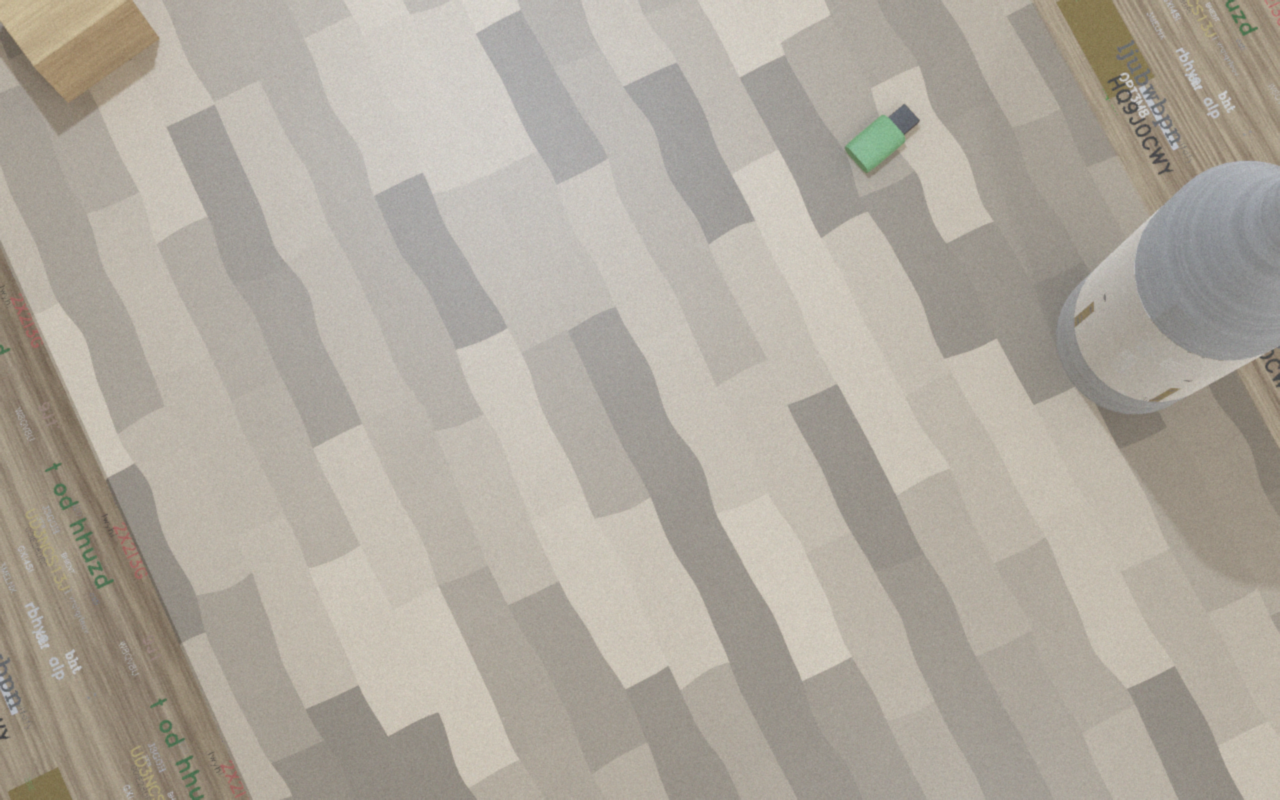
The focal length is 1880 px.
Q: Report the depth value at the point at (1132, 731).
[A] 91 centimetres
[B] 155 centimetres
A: [A]
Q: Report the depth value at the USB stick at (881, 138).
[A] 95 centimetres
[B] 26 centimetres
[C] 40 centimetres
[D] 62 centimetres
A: [A]
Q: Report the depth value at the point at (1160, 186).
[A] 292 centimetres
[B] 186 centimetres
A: [B]
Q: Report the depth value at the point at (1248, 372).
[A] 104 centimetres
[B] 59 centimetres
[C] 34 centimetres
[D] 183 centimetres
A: [D]
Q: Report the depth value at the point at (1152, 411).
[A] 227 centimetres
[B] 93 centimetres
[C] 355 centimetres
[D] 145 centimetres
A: [B]
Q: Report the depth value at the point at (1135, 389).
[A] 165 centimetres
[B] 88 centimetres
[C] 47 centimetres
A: [B]
